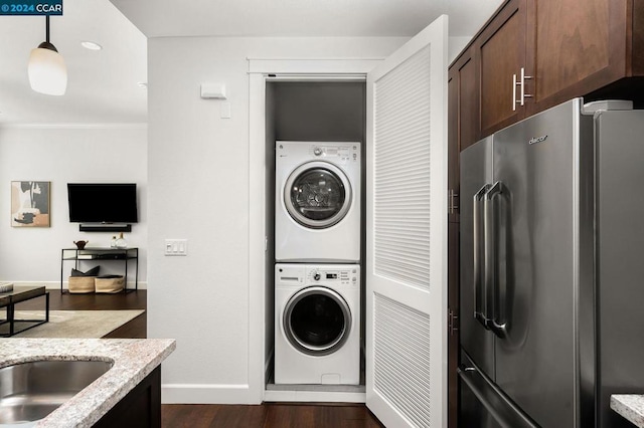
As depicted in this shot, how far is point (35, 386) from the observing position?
3.81 feet

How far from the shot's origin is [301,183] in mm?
2936

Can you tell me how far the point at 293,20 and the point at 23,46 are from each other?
249 cm

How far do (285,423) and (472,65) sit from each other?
7.75 feet

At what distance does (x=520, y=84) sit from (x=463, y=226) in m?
0.70

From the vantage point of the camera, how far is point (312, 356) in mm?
2865

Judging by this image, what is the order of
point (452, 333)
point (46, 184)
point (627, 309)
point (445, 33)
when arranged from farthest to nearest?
point (46, 184), point (452, 333), point (445, 33), point (627, 309)

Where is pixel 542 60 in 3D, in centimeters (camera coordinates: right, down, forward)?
(76, -53, 132)

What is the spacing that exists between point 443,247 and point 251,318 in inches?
56.5

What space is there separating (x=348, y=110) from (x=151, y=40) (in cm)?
199

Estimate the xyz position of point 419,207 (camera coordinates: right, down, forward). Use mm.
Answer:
(518, -35, 2053)

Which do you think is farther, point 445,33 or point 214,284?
point 214,284

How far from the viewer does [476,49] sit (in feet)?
6.21

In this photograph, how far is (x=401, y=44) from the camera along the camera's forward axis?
2611 millimetres

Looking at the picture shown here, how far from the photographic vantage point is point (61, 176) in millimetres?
6441

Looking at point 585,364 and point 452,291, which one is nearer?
point 585,364

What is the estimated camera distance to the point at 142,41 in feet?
10.3

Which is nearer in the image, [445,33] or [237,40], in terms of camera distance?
[445,33]

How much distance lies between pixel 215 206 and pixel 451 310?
1.67 m

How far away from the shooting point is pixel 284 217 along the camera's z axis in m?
2.90

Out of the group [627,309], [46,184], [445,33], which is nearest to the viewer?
[627,309]

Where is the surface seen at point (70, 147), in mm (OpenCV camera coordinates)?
(-4195, -1118, 6426)

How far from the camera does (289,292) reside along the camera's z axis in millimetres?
2871
